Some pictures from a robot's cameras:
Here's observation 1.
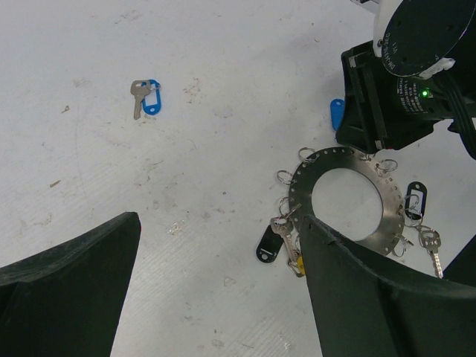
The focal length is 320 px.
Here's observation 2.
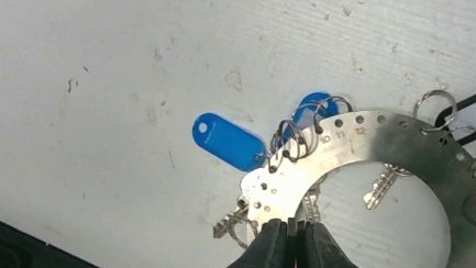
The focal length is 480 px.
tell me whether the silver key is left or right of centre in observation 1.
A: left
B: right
A
